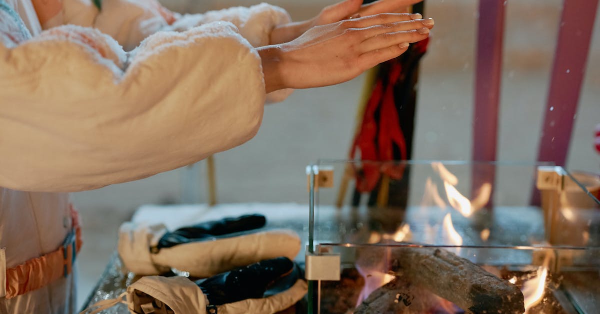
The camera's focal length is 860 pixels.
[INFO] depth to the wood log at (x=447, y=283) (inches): 41.6
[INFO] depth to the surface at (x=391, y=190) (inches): 57.3
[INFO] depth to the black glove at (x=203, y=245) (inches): 48.4
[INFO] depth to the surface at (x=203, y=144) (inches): 36.1
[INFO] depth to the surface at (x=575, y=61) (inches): 59.0
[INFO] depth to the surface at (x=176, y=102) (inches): 34.4
